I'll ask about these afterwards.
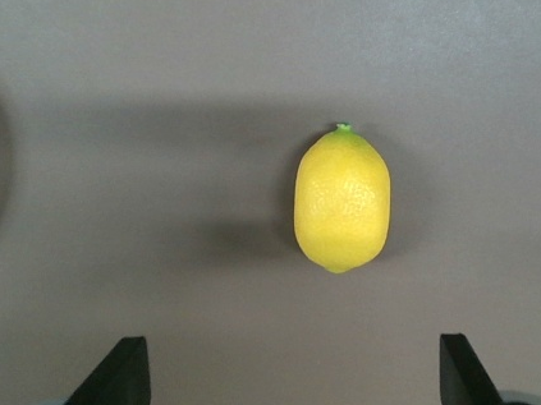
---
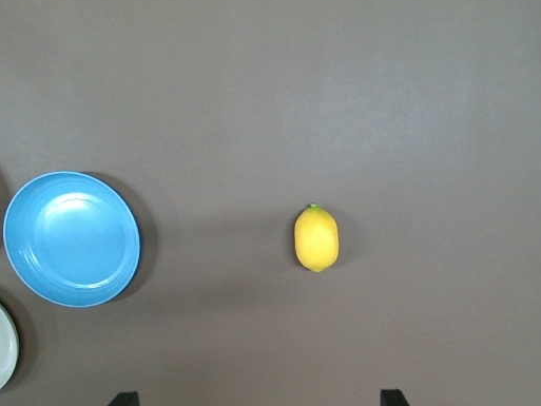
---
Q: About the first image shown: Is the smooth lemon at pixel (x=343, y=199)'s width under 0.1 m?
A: yes
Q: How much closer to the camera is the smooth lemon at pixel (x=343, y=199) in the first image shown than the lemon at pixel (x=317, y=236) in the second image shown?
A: 0.252 m
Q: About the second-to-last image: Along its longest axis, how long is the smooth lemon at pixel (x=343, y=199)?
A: roughly 0.096 m
